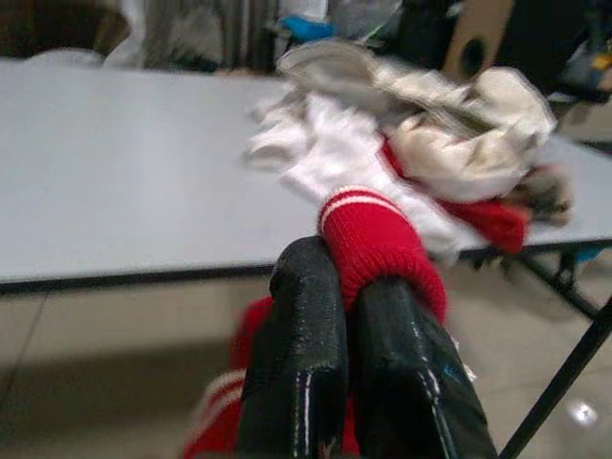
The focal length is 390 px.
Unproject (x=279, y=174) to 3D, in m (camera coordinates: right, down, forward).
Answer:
(-0.033, -0.055, 0.407)

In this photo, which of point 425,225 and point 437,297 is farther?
point 425,225

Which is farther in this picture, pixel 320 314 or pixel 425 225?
pixel 425 225

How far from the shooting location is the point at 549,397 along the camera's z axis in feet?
2.48

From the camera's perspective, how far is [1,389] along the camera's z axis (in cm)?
88.3

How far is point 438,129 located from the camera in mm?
477

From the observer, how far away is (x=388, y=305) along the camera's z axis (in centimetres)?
6.3

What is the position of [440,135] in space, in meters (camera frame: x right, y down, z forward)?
(0.145, -0.104, 0.442)

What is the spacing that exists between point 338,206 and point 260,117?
48.3 centimetres

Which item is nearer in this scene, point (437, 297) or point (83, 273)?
point (437, 297)

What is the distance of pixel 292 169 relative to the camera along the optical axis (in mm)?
402

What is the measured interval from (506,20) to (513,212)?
3.086 ft

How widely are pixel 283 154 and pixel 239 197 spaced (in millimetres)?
103

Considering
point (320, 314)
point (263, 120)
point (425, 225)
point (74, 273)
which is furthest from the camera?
point (263, 120)

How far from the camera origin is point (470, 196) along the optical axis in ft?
1.25

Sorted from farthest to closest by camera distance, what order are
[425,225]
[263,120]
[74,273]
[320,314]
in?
[263,120] → [425,225] → [74,273] → [320,314]

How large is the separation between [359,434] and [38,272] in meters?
0.25

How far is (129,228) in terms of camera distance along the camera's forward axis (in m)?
0.30

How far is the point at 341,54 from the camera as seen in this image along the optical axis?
2.007 feet

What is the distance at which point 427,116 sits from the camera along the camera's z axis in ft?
1.63

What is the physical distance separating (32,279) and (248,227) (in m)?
0.15

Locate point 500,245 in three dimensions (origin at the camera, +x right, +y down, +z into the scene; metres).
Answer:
(0.171, 0.016, 0.353)

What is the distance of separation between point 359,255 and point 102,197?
0.32m
